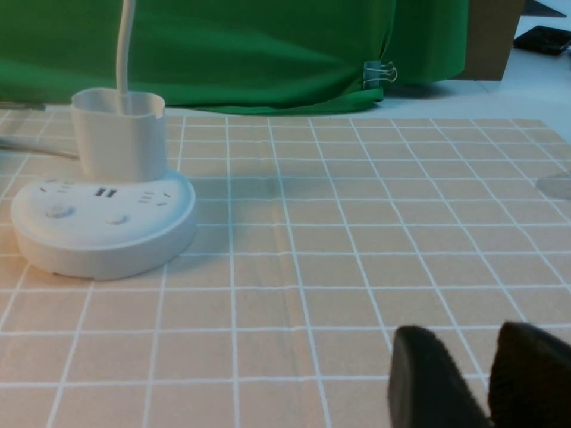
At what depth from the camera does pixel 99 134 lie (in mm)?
396

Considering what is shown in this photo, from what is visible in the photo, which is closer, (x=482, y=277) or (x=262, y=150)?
(x=482, y=277)

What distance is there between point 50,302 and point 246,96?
35.9 centimetres

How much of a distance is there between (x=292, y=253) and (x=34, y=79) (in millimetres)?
378

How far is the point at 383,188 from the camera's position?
500mm

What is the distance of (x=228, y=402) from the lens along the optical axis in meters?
0.294

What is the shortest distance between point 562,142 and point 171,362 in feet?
1.640

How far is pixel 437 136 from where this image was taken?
0.600m

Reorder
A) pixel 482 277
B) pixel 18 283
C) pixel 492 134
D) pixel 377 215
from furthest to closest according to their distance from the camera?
pixel 492 134 > pixel 377 215 > pixel 482 277 > pixel 18 283

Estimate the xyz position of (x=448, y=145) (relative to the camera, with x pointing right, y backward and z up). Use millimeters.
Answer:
(173, -581, 72)

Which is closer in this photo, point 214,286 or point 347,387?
point 347,387

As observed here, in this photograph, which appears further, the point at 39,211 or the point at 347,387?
the point at 39,211

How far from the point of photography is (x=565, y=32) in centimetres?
91.9

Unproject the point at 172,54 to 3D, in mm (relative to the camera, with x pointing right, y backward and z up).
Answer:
(-126, -603, 178)

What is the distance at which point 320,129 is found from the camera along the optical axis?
1.959 feet

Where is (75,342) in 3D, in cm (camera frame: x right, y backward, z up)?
(-12.7, -32.2, -7.8)

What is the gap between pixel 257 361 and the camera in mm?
320

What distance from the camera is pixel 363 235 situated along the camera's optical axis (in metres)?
0.435

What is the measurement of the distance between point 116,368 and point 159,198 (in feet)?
0.452

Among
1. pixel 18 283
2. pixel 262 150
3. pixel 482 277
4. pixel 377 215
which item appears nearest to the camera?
pixel 18 283

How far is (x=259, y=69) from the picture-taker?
62.2cm

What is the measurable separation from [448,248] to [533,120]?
308mm

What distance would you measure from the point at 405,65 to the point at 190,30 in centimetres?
25.9
